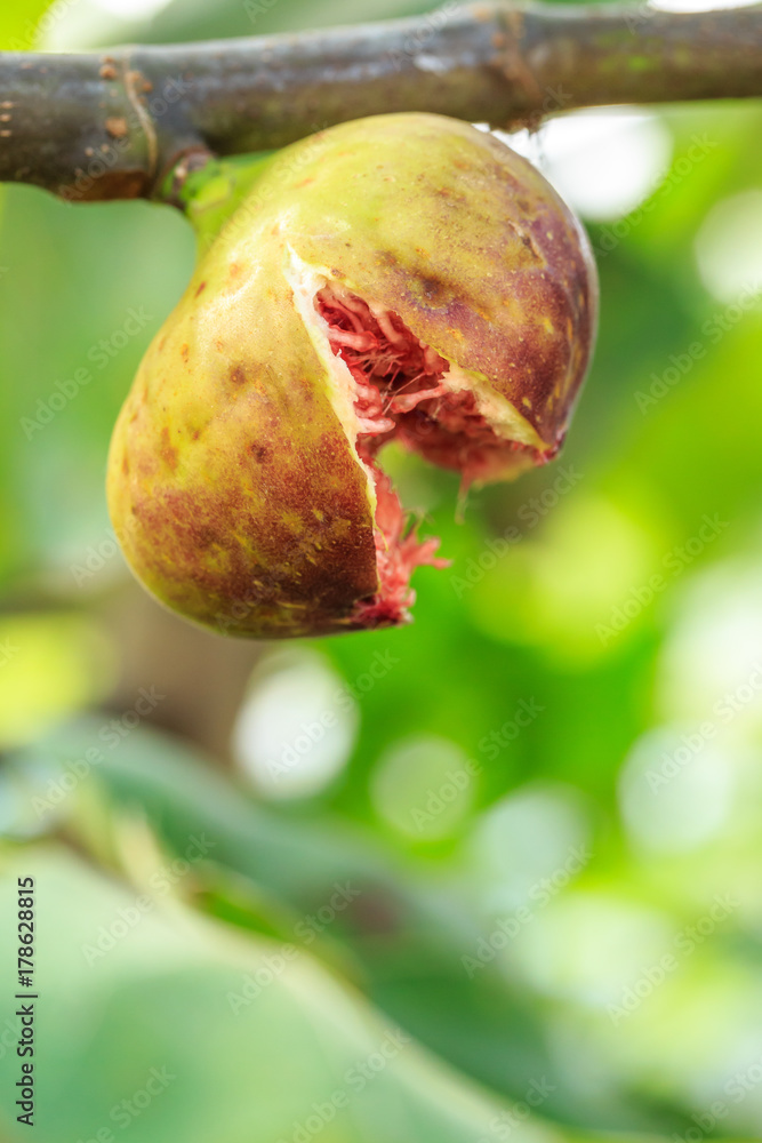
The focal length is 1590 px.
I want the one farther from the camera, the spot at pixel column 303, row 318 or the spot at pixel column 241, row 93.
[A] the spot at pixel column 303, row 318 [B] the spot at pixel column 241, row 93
[B] the spot at pixel column 241, row 93
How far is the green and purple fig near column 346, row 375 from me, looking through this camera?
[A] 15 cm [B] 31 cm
[A] 15 cm
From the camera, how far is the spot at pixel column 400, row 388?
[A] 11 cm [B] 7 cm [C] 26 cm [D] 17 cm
[D] 17 cm
